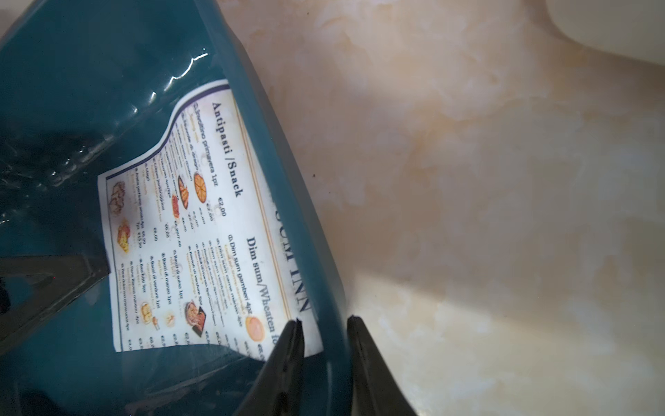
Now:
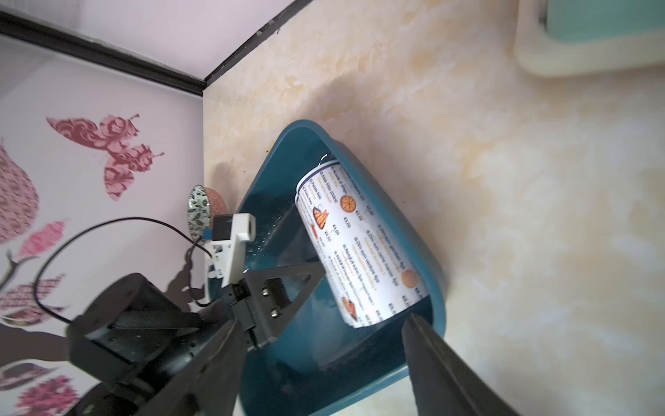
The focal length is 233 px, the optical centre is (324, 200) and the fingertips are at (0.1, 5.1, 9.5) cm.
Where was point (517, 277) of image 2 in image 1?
[440, 326]
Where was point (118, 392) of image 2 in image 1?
out of view
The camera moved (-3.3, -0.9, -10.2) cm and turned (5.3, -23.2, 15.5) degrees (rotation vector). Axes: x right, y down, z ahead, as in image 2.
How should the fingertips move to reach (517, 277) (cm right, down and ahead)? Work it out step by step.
In image 1: (440, 326)
Lens distortion: small
Corrected for the turn = (440, 326) rotated by (-5.3, 23.2, -15.5) degrees = (672, 349)
Shift in x = 672 - 517 = 155 px
Pixels from centre = 672 - 324 = 348 px
Depth = (focal length × move right - pixels from centre × move ahead) / shift = (233 × (-3.3) - 348 × (-10.2)) / 155 = (-768.9 - (-3549.6)) / 155 = 2780.7 / 155 = 17.9 cm
Right of the camera ≈ 14.9 cm
Down from the camera ≈ 5.6 cm
Offset = (right, down, depth) - fingertips = (14.9, 5.6, 17.9) - (0.1, 5.1, 9.5) = (14.8, 0.5, 8.4) cm
If I closed now, would that point be between the fingertips? no
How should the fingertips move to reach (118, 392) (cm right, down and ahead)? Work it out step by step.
In image 1: out of view, so can't triangulate
Depth ≈ 19.4 cm
Right of the camera ≈ -17.1 cm
Down from the camera ≈ 15.0 cm
Offset = (right, down, depth) - fingertips = (-17.1, 15.0, 19.4) - (0.1, 5.1, 9.5) = (-17.2, 9.9, 9.9) cm
If I closed now, would that point be between the fingertips? no
